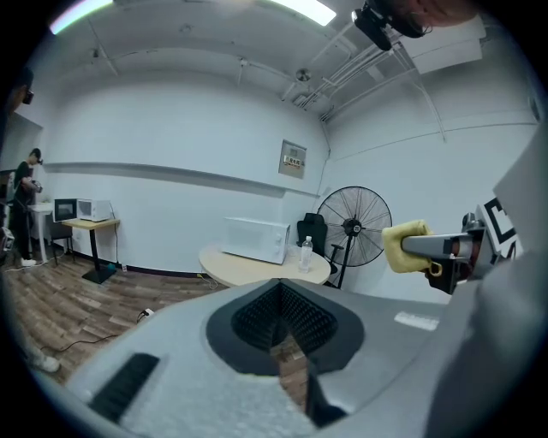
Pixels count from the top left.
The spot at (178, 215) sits 1.5 metres from the camera.
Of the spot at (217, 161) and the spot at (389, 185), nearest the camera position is the spot at (389, 185).
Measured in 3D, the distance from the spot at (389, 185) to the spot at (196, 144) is 2.5 metres.
